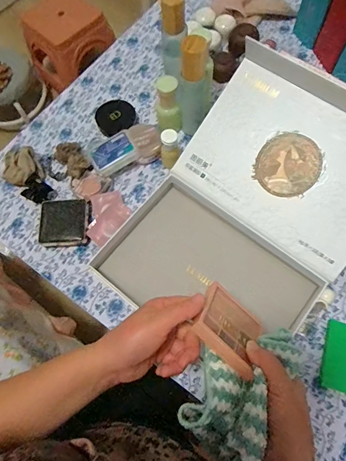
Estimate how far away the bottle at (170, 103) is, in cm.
57.0
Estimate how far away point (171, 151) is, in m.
0.543
